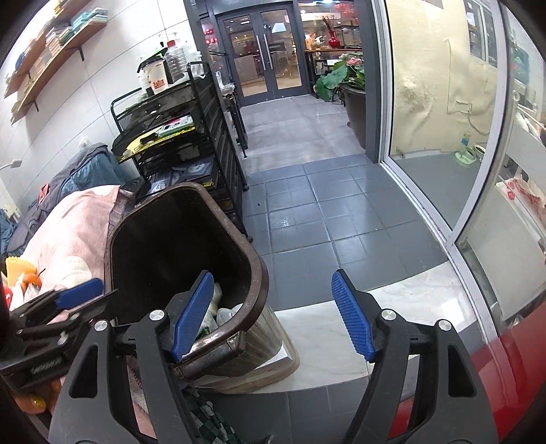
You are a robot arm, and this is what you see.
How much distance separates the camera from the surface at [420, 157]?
It's about 121.8 centimeters away.
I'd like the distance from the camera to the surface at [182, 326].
Close to 7.0 centimeters.
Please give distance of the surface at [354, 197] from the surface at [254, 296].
Just about 113.7 centimeters.
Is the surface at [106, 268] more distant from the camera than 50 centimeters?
No
